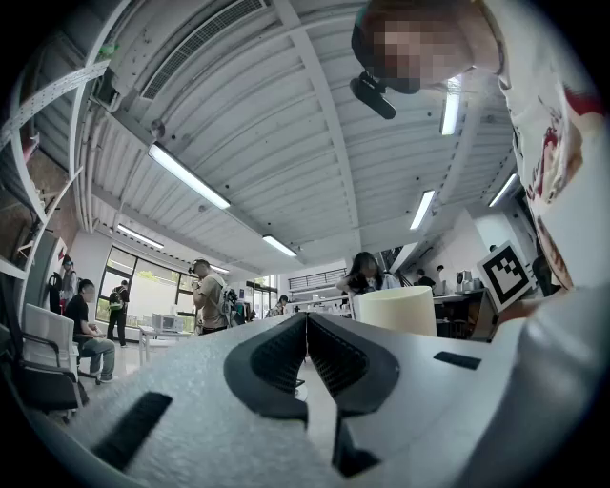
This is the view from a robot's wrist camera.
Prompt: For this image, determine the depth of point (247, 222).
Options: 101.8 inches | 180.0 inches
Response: 101.8 inches

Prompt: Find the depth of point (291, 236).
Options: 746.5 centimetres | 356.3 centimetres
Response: 356.3 centimetres

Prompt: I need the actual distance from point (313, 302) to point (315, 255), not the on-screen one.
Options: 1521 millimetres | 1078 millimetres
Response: 1521 millimetres

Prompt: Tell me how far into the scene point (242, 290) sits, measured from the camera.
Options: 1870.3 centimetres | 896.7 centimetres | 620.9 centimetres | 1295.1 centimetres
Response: 620.9 centimetres

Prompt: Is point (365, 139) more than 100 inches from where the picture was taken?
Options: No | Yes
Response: No

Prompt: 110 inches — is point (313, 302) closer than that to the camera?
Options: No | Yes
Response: No

